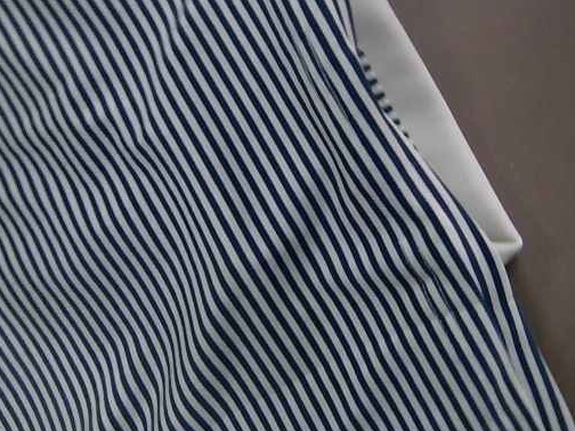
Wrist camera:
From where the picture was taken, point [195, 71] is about 23.5 cm away.
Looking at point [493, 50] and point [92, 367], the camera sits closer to point [493, 50].
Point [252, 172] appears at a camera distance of 23.2 cm.
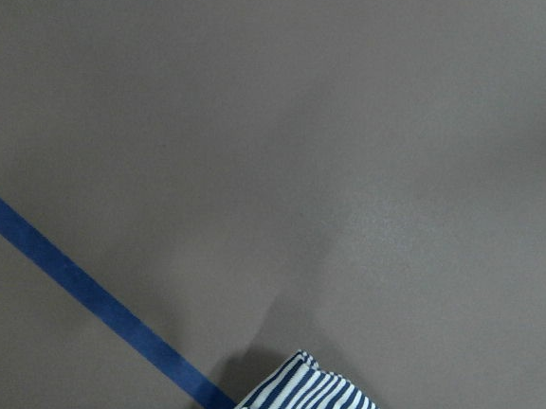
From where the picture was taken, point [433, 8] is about 25.0 cm away.
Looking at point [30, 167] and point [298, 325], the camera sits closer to point [30, 167].
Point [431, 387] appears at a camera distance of 22.6 cm.
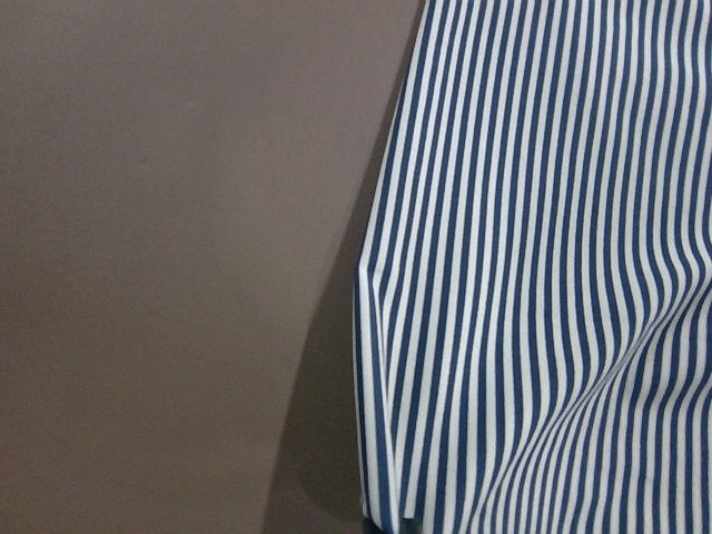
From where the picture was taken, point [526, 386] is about 21.2 cm away.
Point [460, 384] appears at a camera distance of 21.0 cm.
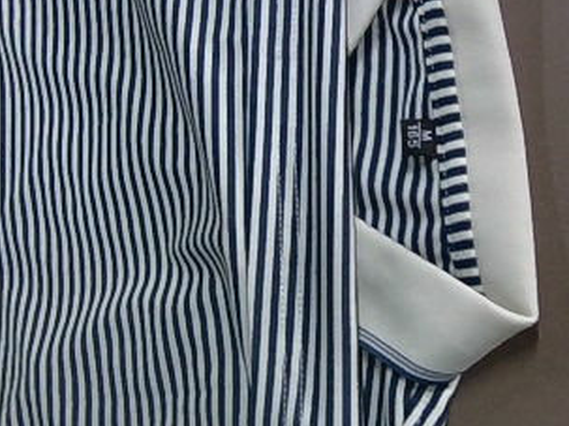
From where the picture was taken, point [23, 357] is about 39.4 cm away.
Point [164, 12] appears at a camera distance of 36.0 cm.
